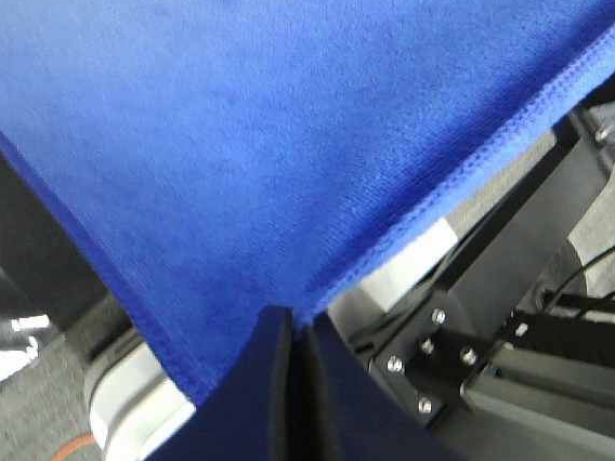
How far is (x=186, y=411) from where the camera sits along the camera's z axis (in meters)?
0.554

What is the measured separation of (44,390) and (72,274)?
0.687 meters

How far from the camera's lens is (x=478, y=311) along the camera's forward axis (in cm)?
49.8

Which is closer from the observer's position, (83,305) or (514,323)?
(83,305)

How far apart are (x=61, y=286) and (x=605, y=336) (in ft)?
1.340

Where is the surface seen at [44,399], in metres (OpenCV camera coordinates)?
(-0.436, 0.281, 0.897)

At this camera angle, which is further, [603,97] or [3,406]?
[3,406]

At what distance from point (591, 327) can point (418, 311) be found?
0.563 feet

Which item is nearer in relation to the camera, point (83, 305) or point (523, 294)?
point (83, 305)

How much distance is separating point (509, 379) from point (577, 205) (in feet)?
0.819

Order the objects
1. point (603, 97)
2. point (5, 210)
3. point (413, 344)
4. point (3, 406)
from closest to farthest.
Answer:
point (5, 210) → point (413, 344) → point (603, 97) → point (3, 406)

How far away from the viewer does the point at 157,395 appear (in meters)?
0.543

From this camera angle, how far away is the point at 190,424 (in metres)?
0.074

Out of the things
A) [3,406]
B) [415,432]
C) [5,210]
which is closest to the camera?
[415,432]

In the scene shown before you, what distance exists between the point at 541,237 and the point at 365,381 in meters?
0.470

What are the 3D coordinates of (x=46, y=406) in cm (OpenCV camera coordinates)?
(-43.5, 29.2, 90.0)

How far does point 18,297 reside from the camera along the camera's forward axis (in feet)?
1.012

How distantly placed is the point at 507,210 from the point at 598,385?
0.234 metres

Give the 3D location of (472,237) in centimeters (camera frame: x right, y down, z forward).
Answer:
(15.6, 0.6, 51.2)

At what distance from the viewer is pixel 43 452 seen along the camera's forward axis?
0.906 meters

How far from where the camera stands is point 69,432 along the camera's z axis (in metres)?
0.932

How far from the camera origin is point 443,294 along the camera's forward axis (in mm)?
403

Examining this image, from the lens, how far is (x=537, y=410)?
0.298 metres
